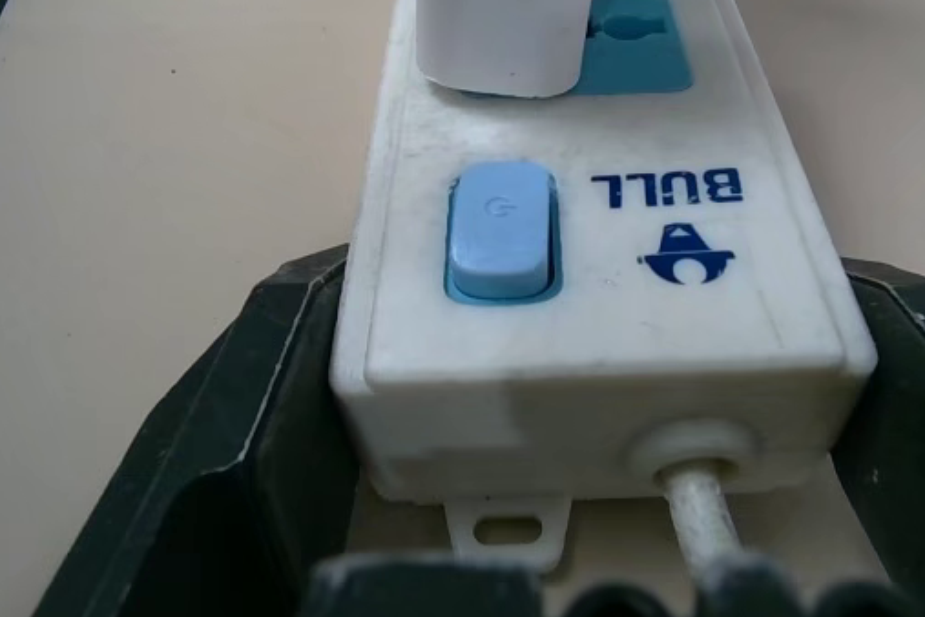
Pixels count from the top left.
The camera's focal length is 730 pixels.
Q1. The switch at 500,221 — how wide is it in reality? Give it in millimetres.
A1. 10

